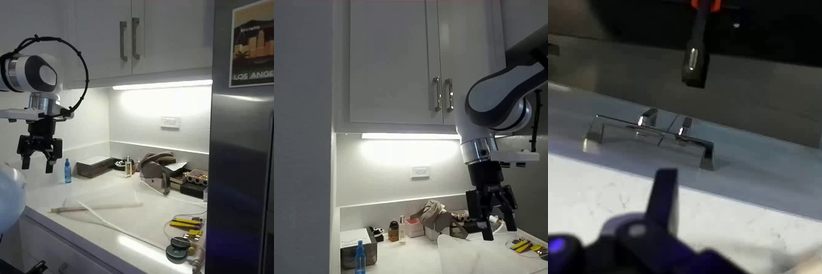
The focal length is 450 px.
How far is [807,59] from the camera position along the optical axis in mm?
457

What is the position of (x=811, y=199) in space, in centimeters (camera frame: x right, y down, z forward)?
(12.0, 5.9, 42.2)

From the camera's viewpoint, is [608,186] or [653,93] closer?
[608,186]

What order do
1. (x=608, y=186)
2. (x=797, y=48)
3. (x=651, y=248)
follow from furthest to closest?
(x=797, y=48), (x=608, y=186), (x=651, y=248)

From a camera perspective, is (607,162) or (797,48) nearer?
(607,162)

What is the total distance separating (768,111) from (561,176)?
36.62 inches

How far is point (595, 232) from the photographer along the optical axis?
36.5cm

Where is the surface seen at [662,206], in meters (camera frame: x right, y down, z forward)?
(-0.006, 0.020, 0.130)

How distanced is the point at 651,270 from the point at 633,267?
0.035 ft

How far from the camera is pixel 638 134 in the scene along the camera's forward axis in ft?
1.818

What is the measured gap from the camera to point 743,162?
579 millimetres

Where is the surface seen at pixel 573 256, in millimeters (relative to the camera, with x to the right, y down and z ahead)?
(-25, 27, 105)

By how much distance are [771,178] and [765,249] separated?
0.149 metres

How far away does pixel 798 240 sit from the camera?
363 millimetres

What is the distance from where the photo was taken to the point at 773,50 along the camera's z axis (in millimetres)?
463

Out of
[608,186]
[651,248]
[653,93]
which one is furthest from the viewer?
[653,93]

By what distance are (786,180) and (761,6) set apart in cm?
19.7

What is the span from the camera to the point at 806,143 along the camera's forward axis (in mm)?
1232

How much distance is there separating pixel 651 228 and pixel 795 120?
1.154m

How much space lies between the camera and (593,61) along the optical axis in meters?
1.225

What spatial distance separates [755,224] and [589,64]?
956 millimetres

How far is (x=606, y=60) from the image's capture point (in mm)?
1223

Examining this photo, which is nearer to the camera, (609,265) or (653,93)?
(609,265)
